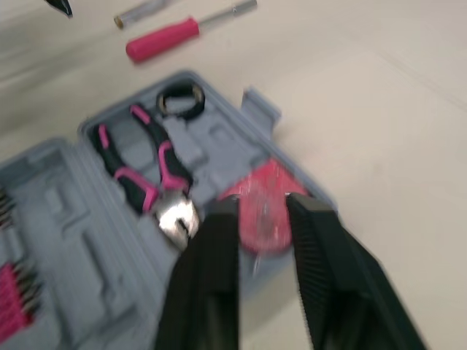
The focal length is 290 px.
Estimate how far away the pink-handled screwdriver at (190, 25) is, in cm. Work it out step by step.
Real size ≈ 2.1 cm
Edge pixels: (188, 18), (195, 36)
Apparent size = √((195 − 188)² + (36 − 18)²) = 19 px
Depth = focal length × real size / apparent size = 290 × 2.1 / 19 = 32.1 cm
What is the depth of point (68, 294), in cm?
18.6
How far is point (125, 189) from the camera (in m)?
0.214
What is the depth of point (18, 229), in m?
0.216
